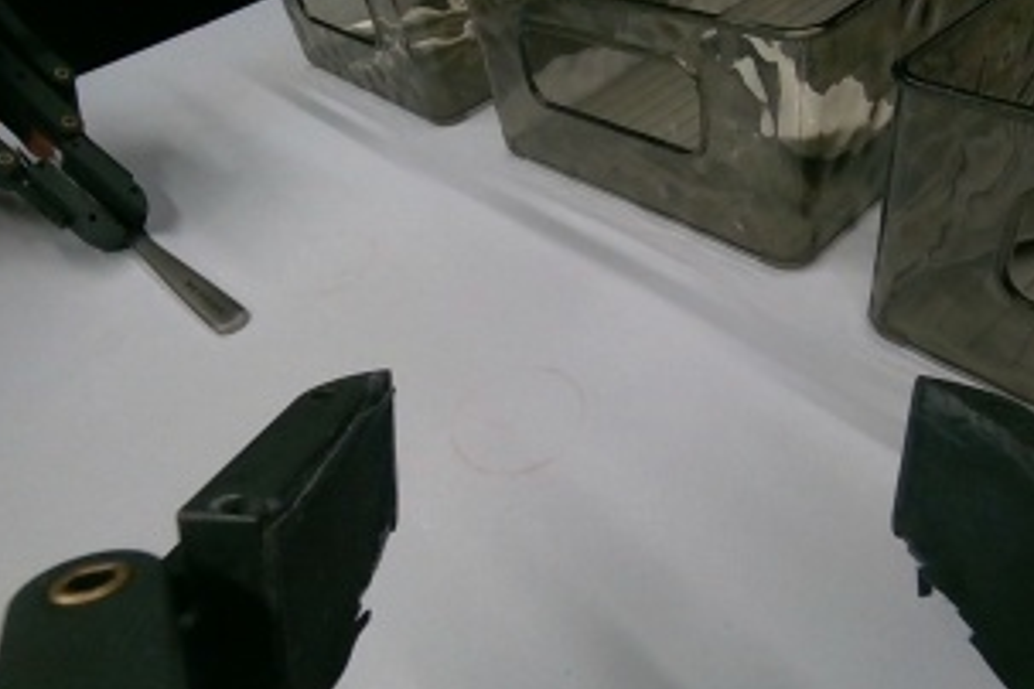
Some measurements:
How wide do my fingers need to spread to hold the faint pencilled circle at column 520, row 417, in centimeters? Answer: 3.8 cm
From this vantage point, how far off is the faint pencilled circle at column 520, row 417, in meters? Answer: 0.214 m
